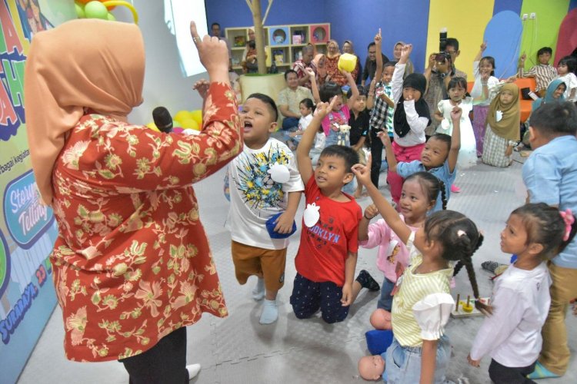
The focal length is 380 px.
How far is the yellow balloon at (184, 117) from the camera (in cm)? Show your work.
Edge pixels: (173, 119), (190, 113)
Real span: about 25.2 cm
Span in pixels = sqrt((190 - 173)^2 + (119 - 113)^2) = 18 px
Distance from the camera = focal length * real span / span in pixels = 380 * 25.2 / 18 = 532.0 cm
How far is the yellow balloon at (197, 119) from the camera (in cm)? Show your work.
Edge pixels: (194, 109), (200, 128)
Real span: about 28.0 cm
Span in pixels = sqrt((200 - 194)^2 + (128 - 109)^2) = 20 px
Distance from the camera = focal length * real span / span in pixels = 380 * 28.0 / 20 = 532.0 cm
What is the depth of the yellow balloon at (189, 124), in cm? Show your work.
Edge pixels: (180, 124), (201, 126)
Real span: about 28.1 cm
Span in pixels = sqrt((201 - 180)^2 + (126 - 124)^2) = 21 px
Distance from the camera = focal length * real span / span in pixels = 380 * 28.1 / 21 = 508.5 cm
